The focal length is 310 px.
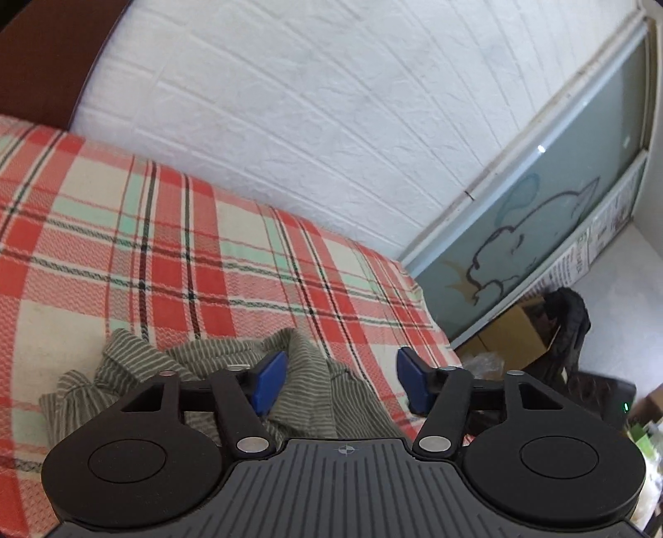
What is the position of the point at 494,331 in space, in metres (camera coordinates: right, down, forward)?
(0.837, 0.282, 1.558)

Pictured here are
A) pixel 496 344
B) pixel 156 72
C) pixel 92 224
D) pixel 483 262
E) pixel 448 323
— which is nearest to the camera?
pixel 92 224

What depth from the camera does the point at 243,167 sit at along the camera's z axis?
465 mm

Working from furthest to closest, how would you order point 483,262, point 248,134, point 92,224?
1. point 483,262
2. point 248,134
3. point 92,224

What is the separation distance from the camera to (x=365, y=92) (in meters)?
0.445

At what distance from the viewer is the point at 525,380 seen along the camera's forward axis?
0.269 feet

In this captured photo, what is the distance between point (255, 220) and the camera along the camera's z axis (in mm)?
425

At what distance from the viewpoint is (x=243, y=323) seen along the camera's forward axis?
29.5 centimetres

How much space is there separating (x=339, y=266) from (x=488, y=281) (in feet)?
3.087

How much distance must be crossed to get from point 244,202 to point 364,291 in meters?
0.239

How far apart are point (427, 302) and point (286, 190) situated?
0.741 metres

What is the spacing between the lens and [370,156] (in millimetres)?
554

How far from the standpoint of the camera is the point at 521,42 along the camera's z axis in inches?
16.82

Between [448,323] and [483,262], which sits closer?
[483,262]

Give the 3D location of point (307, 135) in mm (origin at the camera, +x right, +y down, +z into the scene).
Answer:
(-59, -238, 470)

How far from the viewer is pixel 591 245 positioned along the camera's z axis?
1.492 metres

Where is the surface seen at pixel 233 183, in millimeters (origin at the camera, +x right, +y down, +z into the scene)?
(-184, -162, 478)

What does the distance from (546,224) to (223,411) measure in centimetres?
134.6

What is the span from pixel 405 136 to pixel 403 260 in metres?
0.373

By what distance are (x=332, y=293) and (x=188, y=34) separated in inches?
16.56

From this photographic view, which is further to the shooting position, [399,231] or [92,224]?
[399,231]

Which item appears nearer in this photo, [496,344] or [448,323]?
[448,323]

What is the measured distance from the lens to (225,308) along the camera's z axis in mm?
292
